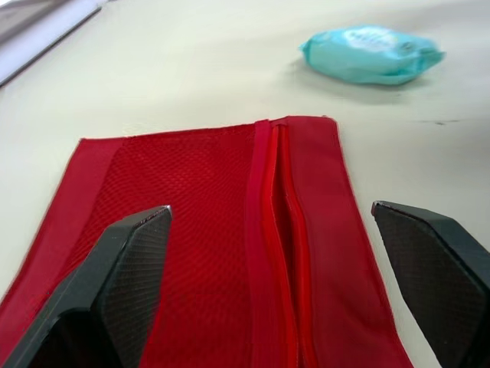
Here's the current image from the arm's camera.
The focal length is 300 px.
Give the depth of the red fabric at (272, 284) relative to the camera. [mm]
Approximately 124 millimeters

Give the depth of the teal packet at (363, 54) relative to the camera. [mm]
Approximately 206 millimeters

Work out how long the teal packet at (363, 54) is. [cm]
Approximately 10.0 centimeters

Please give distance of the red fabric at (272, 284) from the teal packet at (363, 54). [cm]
Approximately 17.2 centimeters

